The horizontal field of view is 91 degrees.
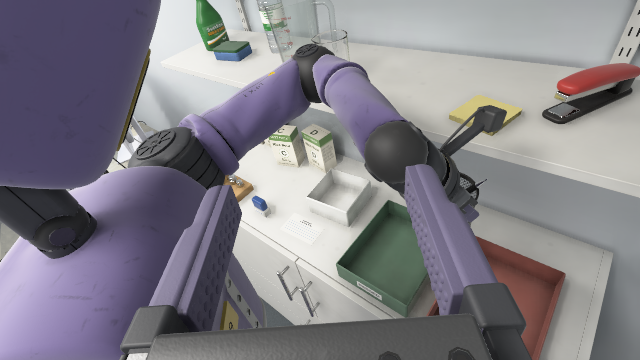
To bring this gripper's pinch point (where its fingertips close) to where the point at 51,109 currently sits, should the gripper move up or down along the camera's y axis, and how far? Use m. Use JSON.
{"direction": "up", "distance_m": 0.040}

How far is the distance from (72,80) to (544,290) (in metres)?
0.901

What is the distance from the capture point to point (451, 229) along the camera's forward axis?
94 millimetres

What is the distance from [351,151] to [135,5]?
1020mm

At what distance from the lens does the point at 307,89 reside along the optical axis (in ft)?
1.505

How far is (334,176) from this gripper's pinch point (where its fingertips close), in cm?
94.8

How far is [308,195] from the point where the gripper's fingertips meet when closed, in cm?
85.9

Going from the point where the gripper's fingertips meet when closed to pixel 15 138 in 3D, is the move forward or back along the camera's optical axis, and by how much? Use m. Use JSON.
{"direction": "forward", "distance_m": 0.023}

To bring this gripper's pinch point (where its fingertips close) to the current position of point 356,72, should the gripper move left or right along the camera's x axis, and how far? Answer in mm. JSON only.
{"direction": "right", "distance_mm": 47}

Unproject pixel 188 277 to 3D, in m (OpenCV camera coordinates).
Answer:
(-0.039, 0.029, 0.094)

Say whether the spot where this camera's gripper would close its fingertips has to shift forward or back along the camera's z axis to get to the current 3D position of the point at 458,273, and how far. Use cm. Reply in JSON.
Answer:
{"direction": "back", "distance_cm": 4.7}

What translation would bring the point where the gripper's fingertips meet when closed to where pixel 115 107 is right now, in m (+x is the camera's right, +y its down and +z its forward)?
(-0.117, -0.046, 0.051)

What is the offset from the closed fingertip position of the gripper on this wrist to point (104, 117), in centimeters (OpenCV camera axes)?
(-12.1, -4.0, 4.8)

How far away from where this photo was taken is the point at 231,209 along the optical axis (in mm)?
125

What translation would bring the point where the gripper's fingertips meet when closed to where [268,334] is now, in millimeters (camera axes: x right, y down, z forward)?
(-10, 28, -64)

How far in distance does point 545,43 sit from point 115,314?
75.8 cm

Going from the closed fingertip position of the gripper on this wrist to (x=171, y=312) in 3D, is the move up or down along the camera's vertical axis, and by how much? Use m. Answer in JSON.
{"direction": "down", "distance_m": 0.030}

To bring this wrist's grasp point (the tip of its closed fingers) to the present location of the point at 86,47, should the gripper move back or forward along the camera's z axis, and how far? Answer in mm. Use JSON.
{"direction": "forward", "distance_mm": 28}

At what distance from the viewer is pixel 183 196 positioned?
29.3 cm

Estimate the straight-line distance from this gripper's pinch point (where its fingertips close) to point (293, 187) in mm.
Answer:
1001
